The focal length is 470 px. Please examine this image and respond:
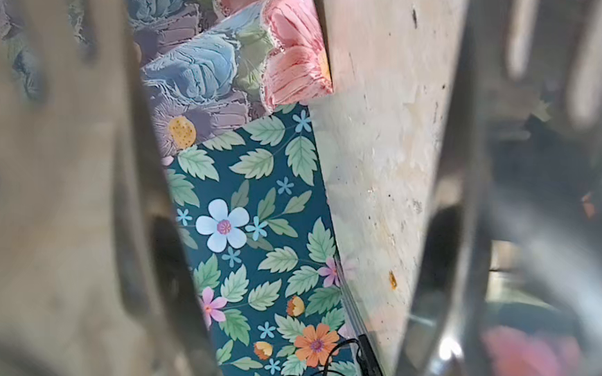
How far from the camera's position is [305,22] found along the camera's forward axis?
358 millimetres

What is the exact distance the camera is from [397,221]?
276mm

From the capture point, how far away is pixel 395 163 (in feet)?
0.827

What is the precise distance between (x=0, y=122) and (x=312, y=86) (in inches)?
13.97

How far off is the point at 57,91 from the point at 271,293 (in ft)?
2.588

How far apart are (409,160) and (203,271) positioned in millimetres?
634

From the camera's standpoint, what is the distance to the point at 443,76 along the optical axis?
0.166 m

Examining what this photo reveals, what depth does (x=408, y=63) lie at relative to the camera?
201mm

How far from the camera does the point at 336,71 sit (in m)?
0.365

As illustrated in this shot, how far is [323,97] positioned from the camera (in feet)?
1.550

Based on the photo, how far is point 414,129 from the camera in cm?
21.1

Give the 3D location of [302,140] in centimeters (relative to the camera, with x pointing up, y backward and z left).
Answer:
(6.7, -76.2, -0.4)

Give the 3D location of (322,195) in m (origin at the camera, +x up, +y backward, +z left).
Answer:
(-0.016, -0.784, -0.038)

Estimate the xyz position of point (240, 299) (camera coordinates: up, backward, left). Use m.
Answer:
(-0.190, -0.820, 0.106)

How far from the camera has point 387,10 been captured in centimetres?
21.5

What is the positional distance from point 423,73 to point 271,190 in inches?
23.69
